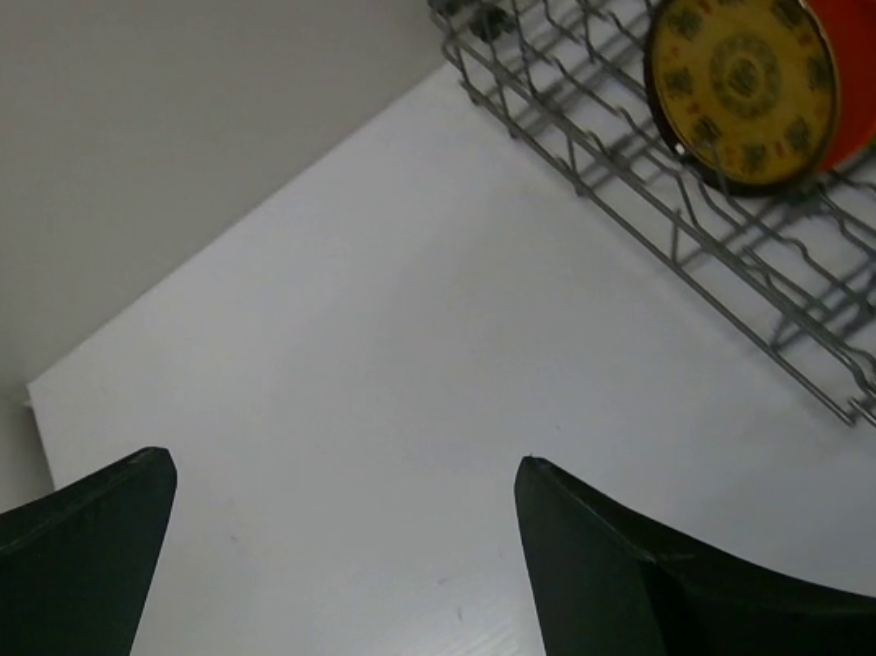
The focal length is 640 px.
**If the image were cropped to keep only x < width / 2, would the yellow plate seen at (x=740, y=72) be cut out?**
yes

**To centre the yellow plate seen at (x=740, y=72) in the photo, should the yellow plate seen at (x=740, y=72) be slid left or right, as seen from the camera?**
left

